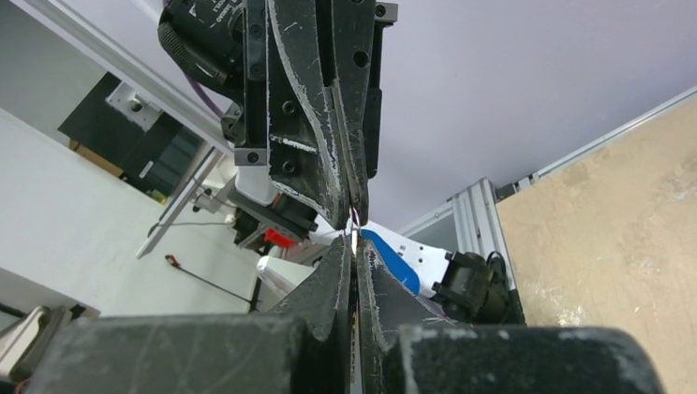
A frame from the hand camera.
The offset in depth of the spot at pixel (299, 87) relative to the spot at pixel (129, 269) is -2.4 m.
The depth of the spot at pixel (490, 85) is 0.7 m.
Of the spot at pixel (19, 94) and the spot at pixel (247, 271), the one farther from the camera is the spot at pixel (247, 271).
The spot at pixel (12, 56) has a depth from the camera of 2.5 m.
